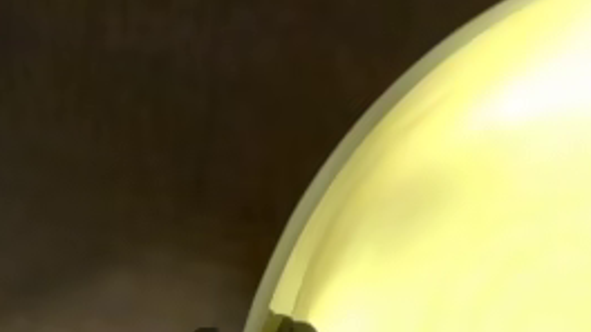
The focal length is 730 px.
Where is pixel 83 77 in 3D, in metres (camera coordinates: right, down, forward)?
(-0.037, -0.016, 0.125)

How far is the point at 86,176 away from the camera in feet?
0.413

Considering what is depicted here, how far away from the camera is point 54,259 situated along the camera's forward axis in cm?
12.6

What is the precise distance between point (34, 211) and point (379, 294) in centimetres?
6.1

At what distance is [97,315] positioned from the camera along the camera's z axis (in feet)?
0.416

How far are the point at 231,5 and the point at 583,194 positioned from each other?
6.5cm

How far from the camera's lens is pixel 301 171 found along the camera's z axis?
0.127 meters

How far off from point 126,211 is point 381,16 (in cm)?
5.6

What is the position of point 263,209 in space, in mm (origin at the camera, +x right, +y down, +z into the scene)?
(-6, 7, 127)

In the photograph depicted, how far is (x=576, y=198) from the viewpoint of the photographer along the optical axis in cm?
11.7

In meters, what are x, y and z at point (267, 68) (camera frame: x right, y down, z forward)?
(-0.005, -0.017, 0.126)

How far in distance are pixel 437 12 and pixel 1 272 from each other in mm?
89

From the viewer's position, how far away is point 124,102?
0.126m

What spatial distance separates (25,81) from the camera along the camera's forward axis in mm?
125

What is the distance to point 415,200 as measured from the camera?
0.375ft

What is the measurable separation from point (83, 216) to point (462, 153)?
0.065 meters

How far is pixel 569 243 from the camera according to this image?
11.8cm
